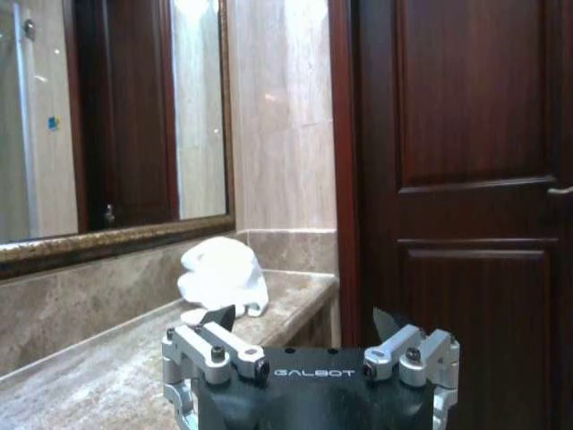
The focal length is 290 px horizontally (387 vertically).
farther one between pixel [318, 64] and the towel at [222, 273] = pixel [318, 64]
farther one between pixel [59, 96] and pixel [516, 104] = pixel [59, 96]
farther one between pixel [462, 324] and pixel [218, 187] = pixel [218, 187]
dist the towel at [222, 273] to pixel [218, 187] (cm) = 50.2
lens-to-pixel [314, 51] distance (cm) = 103.8
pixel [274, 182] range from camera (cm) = 111.1
